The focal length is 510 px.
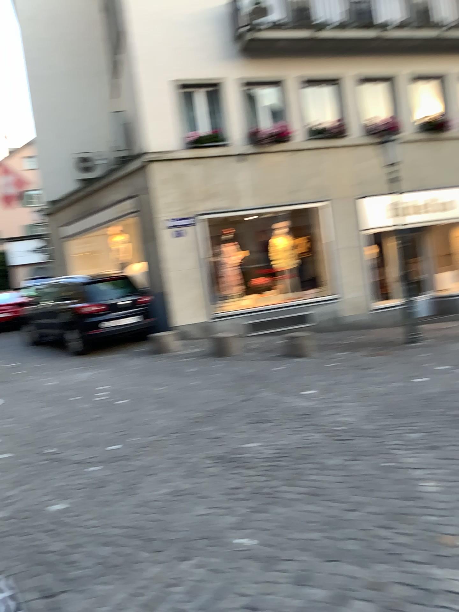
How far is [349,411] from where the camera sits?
499 centimetres

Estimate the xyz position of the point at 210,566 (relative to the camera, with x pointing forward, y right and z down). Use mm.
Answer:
(2551, -91, 1343)

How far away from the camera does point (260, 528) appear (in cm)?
288

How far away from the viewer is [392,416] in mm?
4711

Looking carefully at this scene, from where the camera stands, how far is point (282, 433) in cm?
453

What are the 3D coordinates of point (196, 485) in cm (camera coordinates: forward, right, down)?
(356, -23, 130)

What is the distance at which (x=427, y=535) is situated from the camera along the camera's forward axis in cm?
266

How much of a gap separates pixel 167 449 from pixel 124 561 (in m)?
1.68

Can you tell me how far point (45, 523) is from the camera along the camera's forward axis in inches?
127

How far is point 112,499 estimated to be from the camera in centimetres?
346

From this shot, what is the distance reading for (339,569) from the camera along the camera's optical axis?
2422 millimetres

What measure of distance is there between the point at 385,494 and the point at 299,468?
0.71 metres

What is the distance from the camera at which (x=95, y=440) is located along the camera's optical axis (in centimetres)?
477

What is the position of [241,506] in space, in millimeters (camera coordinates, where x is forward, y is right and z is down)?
(3174, 81, 1297)
